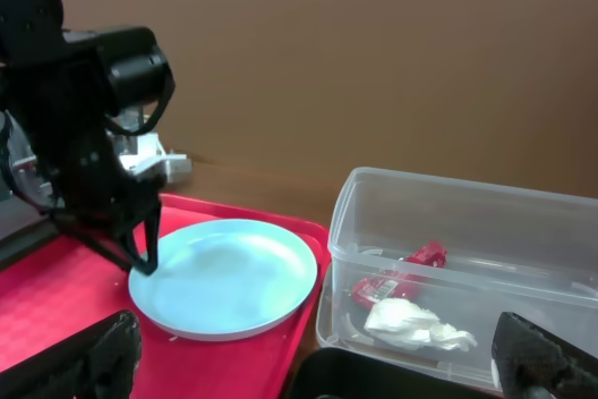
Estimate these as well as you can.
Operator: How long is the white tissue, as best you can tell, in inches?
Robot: ~2.8 in
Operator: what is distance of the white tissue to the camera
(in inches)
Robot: ~11.6 in
